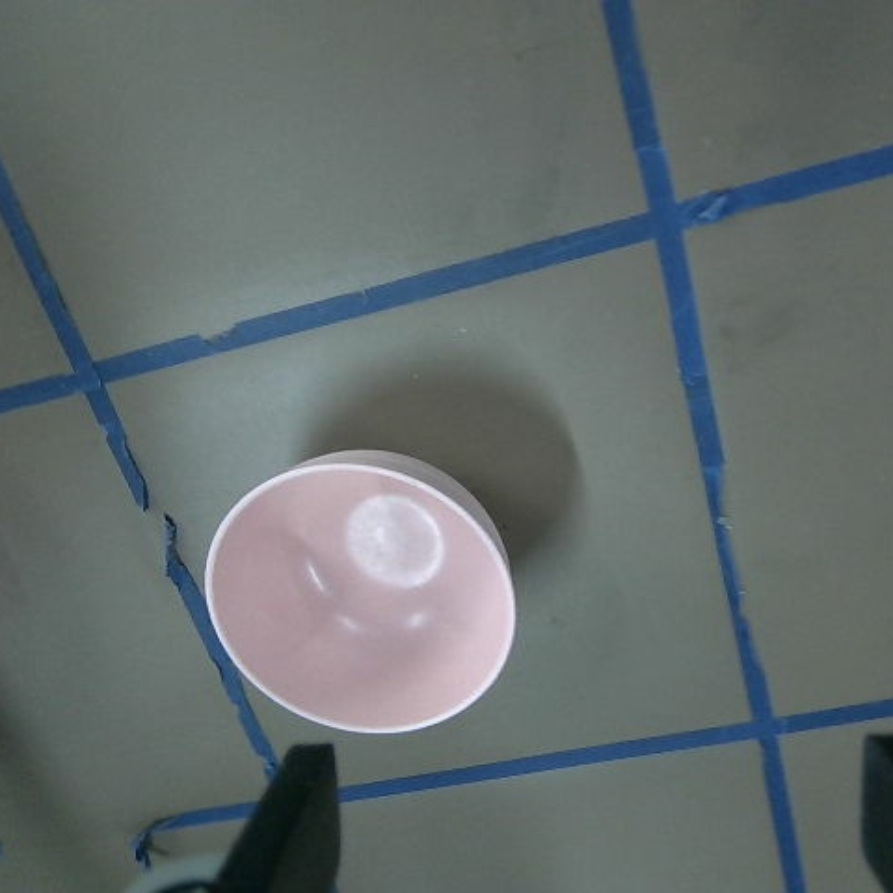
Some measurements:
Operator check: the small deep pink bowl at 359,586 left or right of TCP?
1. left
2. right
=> 1. left
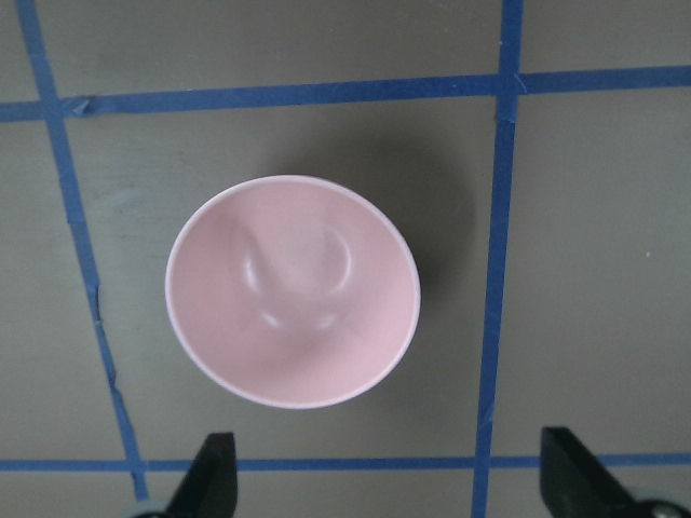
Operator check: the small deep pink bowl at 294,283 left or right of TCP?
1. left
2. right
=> 1. left
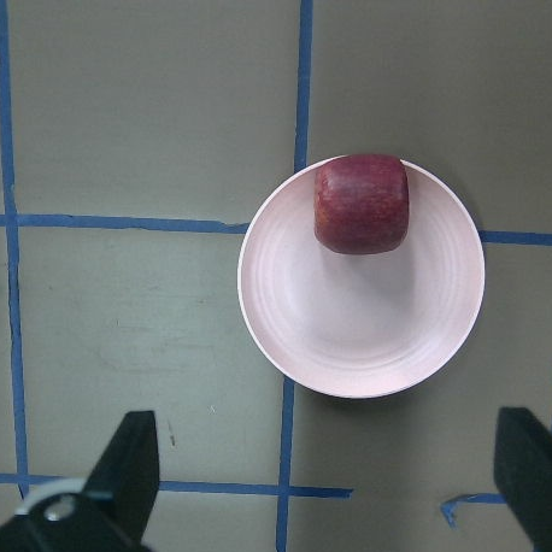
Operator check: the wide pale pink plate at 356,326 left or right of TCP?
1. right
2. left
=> 1. right
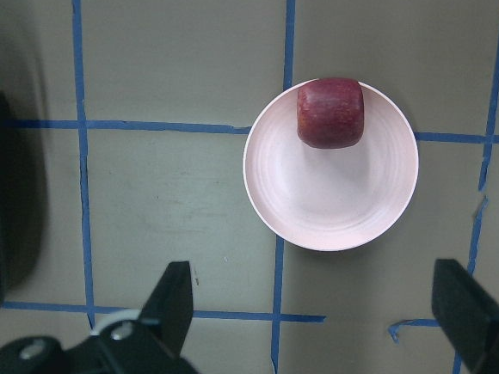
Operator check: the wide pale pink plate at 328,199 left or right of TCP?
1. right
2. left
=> 1. right
